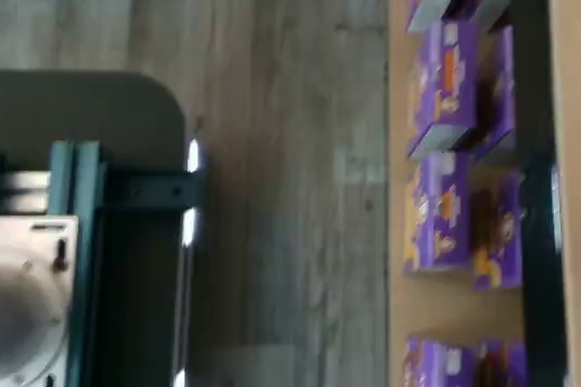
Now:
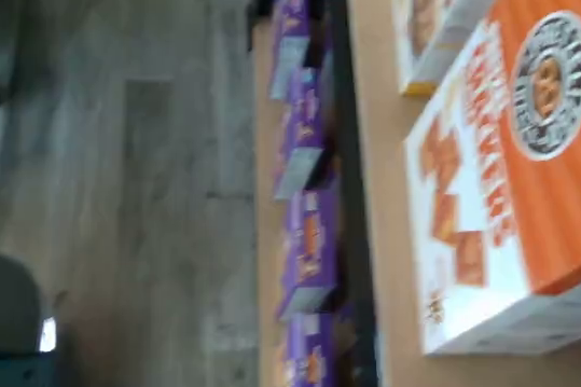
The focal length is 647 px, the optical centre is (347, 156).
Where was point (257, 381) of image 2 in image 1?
[387, 214]
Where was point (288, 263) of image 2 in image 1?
[423, 99]
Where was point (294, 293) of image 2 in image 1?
[429, 130]
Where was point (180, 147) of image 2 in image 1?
out of view
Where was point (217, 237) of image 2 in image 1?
[347, 70]
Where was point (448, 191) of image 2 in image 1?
out of view
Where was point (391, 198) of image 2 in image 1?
out of view
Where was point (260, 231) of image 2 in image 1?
[392, 65]
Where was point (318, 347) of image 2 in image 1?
[453, 186]
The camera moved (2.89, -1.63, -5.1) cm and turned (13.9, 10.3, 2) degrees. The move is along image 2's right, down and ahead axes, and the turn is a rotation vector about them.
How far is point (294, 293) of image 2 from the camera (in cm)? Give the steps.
Match in image 1: (429, 130)
Lens distortion: small
With the camera's turn undone = (429, 130) rotated by (-13.9, -10.3, -2) degrees = (314, 288)
Parallax in x = 314 − 294 = 20 px
Pixels from centre = 314 − 347 = -33 px
Depth = (focal length × move right − pixels from centre × move ahead) / parallax = (647 × 2.89 − (-33) × (-5.1)) / 20 = (1869.83 − 168.3) / 20 = 1701.53 / 20 = 85.1 cm
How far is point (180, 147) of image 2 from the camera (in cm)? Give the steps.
Match in image 1: out of view, so can't triangulate
Depth ≈ 119.2 cm
